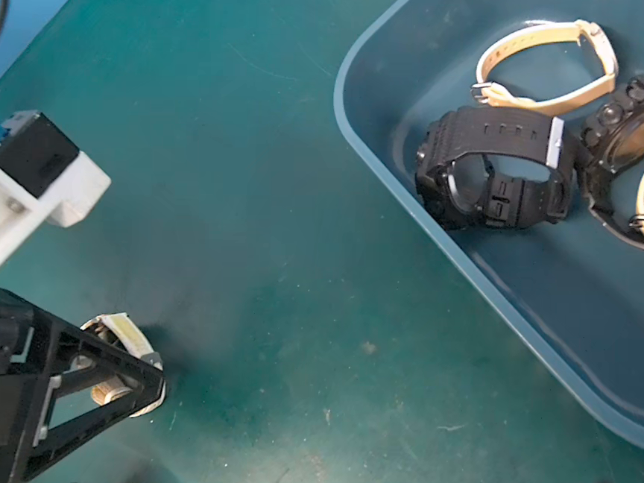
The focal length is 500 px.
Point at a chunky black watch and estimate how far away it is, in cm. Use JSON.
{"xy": [467, 194], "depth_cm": 26.6}
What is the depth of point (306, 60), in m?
0.384
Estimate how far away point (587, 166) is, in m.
0.245
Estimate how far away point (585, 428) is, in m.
0.231
